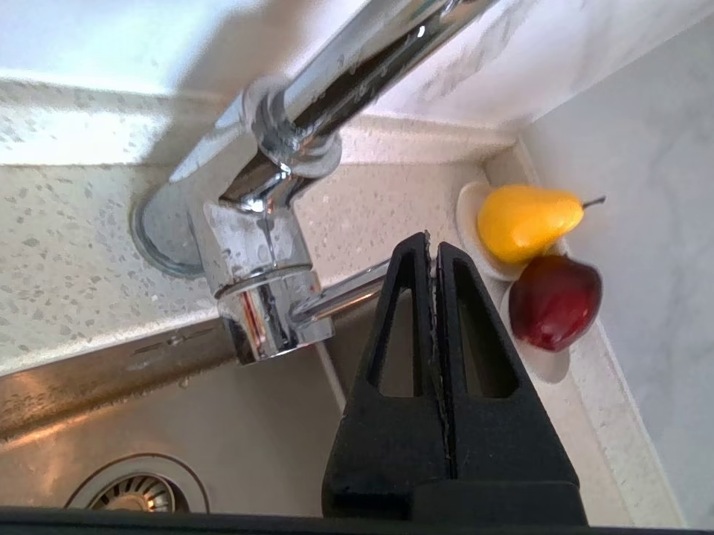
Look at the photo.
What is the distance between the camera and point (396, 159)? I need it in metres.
Maybe 0.438 metres.
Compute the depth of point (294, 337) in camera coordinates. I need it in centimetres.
Somewhere near 20.1 centimetres.
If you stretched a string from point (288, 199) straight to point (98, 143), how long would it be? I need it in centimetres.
Looks like 10.0 centimetres.
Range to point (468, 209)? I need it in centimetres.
It's 48.4 centimetres away.
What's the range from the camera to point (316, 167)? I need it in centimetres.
19.5 centimetres.
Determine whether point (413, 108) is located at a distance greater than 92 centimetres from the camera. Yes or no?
No.
